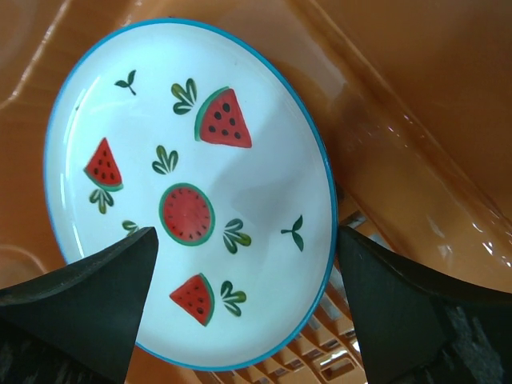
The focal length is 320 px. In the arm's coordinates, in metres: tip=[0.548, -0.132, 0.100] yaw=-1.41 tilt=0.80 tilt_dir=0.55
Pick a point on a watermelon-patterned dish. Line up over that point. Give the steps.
Watermelon-patterned dish: pixel (180, 135)
Going straight down, the gripper lands at: (263, 223)
Gap right in the image ≈ -0.050 m
Gap up in the image ≈ 0.049 m
Image right, in the arm's axes = (cos(yaw), sin(yaw)) = (cos(-1.41), sin(-1.41)) = (0.160, -0.987)
Image up, in the arm's axes = (-sin(yaw), cos(yaw)) = (0.987, 0.160)
Move = gap right × image right + gap up × image up = -0.050 × (0.160, -0.987) + 0.049 × (0.987, 0.160) = (0.040, 0.057) m
Target = tip + move = (0.548, -0.132) + (0.040, 0.057) = (0.588, -0.075) m
Distance to move = √(0.040² + 0.057²) = 0.070 m
Lined up to begin with (within 0.02 m)? 0.070 ≥ 0.02, so no
